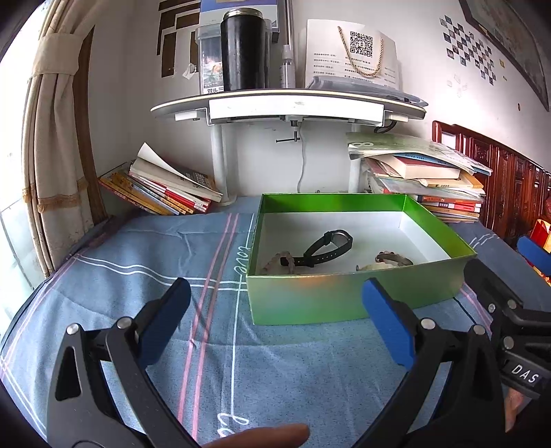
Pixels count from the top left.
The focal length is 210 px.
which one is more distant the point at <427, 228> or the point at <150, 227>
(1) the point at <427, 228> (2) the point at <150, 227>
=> 2
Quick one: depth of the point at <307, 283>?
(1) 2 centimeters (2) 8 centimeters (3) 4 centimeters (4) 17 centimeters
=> 4
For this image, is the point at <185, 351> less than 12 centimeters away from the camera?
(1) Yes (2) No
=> 2
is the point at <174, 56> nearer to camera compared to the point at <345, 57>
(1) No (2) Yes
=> 1
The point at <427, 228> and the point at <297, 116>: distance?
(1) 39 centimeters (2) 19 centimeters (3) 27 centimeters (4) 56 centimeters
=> 3
